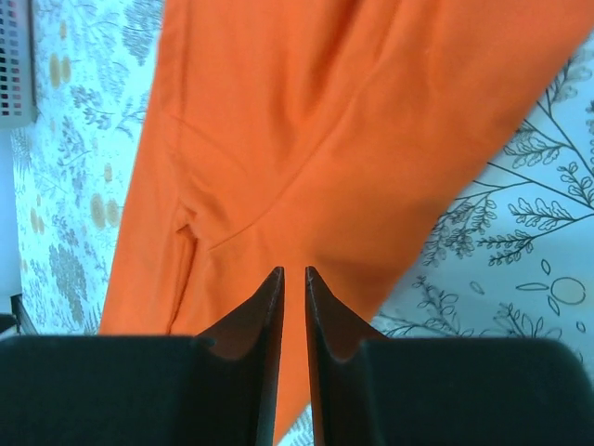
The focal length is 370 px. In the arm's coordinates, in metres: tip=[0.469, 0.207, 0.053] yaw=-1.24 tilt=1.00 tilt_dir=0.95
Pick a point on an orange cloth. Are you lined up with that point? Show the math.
Orange cloth: pixel (316, 129)
Where the gripper would land, going straight down: (328, 264)
Error right in the picture ≈ -0.008 m
Error up in the picture ≈ 0.061 m
Picture right, in the arm's axes = (cos(yaw), sin(yaw)) = (cos(-1.24), sin(-1.24)) = (0.325, -0.946)
Picture up, in the arm's axes = (-sin(yaw), cos(yaw)) = (0.946, 0.325)
Move = error right × picture right + error up × picture up = -0.008 × (0.325, -0.946) + 0.061 × (0.946, 0.325) = (0.055, 0.027) m
New position = tip + move = (0.469, 0.207) + (0.055, 0.027) = (0.524, 0.234) m
Distance to move = √(0.055² + 0.027²) = 0.061 m
Lined up (within 0.02 m)? 0.061 ≥ 0.02, so no
